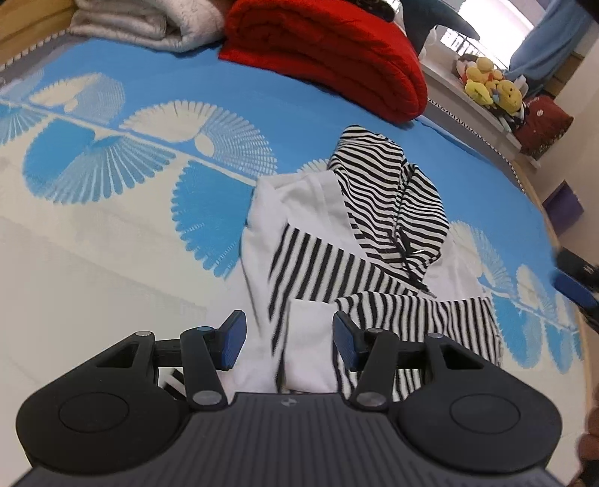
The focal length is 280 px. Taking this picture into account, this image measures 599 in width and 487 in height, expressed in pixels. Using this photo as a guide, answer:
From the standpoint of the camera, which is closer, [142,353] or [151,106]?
[142,353]

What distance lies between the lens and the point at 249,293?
0.304m

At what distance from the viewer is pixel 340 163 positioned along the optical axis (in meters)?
0.444

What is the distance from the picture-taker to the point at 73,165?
11.69 inches

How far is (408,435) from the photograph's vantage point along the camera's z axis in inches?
1.78

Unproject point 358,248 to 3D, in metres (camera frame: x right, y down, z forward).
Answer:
(0.092, 0.000, 0.380)

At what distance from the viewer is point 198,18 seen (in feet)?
1.566

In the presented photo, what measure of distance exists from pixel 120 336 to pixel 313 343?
0.206 meters

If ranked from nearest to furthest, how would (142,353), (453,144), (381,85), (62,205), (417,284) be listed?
(142,353) → (62,205) → (417,284) → (381,85) → (453,144)

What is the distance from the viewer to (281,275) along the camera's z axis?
12.39 inches

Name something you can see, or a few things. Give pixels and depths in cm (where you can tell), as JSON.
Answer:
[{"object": "folded pale quilt", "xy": [149, 22]}, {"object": "folded red blanket", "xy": [330, 56], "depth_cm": 56.4}, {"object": "blue-and-white bedspread", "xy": [149, 112], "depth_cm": 40.2}]

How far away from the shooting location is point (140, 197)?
0.315m

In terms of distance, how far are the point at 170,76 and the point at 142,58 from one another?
14.1 centimetres

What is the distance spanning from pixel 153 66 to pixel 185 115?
244 mm

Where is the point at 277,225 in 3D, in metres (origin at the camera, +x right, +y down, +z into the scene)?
(-0.018, -0.028, 0.334)

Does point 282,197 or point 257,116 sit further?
point 257,116

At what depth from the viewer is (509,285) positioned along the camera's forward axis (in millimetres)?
512

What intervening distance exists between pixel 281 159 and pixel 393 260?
24.1 cm
